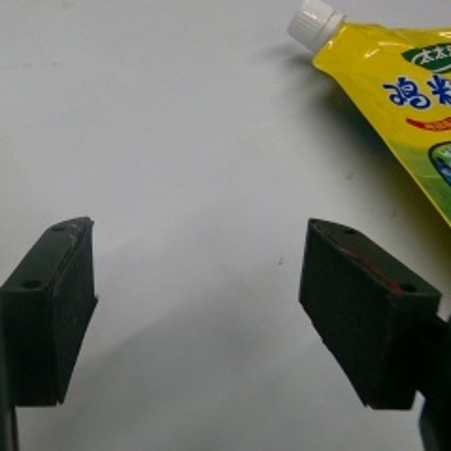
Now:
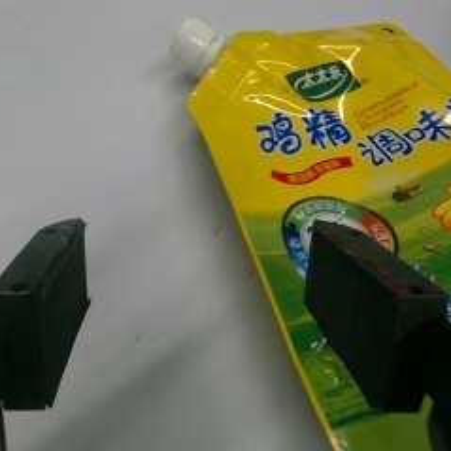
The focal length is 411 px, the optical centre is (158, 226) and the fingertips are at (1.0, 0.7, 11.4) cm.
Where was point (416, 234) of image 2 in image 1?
out of view
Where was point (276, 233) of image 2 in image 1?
[427, 162]
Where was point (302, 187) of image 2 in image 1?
[440, 132]
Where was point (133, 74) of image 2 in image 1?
[247, 56]
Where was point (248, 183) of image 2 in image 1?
[386, 123]
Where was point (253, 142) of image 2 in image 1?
[383, 95]
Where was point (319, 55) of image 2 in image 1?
[432, 39]
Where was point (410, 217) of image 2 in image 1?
out of view
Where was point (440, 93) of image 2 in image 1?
out of view
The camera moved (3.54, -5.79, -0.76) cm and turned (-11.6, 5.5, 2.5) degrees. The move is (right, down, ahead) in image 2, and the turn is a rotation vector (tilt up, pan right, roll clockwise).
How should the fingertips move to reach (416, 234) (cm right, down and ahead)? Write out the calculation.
In image 1: out of view, so can't triangulate
Depth ≈ 14.8 cm
Right of the camera = (x - centre x) · depth / focal length = (416 - 158) · 14.8 / 411 = 9.3 cm
Down from the camera = (y - centre y) · depth / focal length = (234 - 226) · 14.8 / 411 = 0.3 cm
From the fingertips = (right, down, depth) - fingertips = (9.3, 0.3, 14.8) - (1.0, 0.7, 11.4) = (8.3, -0.4, 3.4) cm
Between the fingers? no
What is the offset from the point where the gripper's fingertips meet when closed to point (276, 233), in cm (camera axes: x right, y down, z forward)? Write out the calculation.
In image 1: (427, 162)
Lens distortion: small
Without the rotation = (427, 162) rotated by (11.6, -5.5, -2.5) degrees = (382, 68)
Shift in y = 68 - 233 = -165 px
Pixels from centre = 68 - 226 = -158 px
Depth = (focal length · move down - pixels from centre · move ahead) / shift = (411 · (-5.79) - (-158) · (-0.76)) / (-165) = (-2379.69 - 120.08) / (-165) = -2499.77 / (-165) = 15.2 cm
Right of the camera = (x - centre x) · depth / focal length = (276 - 158) · 15.2 / 411 = 4.4 cm
Down from the camera = (y - centre y) · depth / focal length = (233 - 226) · 15.2 / 411 = 0.3 cm
From the fingertips = (right, down, depth) - fingertips = (4.4, 0.3, 15.2) - (1.0, 0.7, 11.4) = (3.4, -0.4, 3.8) cm
Between the fingers? no
